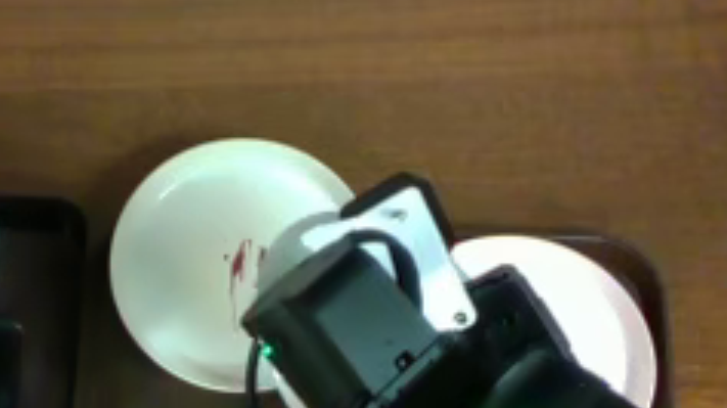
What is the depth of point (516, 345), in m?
0.649
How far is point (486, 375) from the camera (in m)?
0.555
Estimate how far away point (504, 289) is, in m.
0.640
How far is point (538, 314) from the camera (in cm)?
64.0
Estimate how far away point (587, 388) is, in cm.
50.5
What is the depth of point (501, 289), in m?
0.641
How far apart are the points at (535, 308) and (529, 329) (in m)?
0.011
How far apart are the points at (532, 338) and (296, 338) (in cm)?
14.3
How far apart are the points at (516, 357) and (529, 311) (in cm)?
2.4
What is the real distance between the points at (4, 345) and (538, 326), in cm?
32.5
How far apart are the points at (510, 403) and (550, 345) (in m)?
0.144
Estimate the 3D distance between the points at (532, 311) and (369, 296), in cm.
13.1
